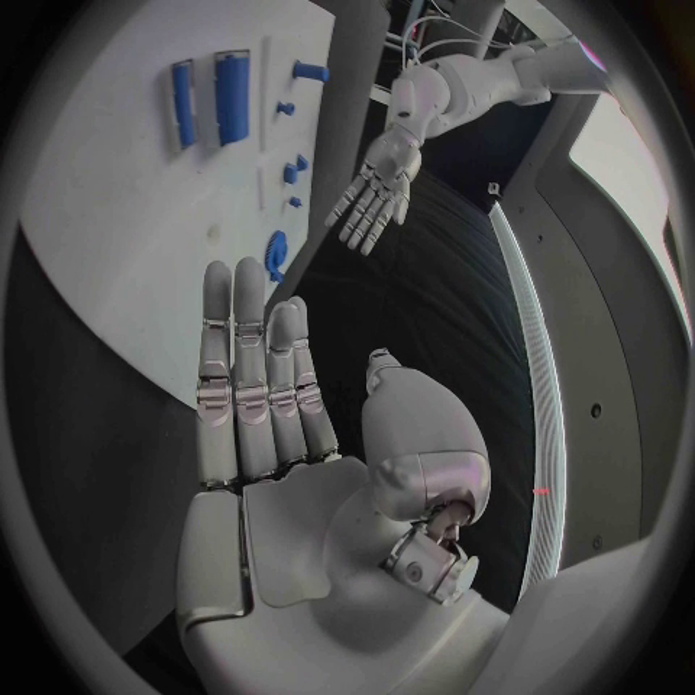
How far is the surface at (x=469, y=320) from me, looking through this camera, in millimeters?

About 1120 mm.

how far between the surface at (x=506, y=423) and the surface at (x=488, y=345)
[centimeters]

About 42.8 cm.

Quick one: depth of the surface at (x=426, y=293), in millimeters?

About 1075 mm.

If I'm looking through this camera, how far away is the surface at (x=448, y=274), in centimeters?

About 121.7 cm.

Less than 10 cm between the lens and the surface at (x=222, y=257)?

No.

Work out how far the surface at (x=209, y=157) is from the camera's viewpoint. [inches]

About 4.8 in.

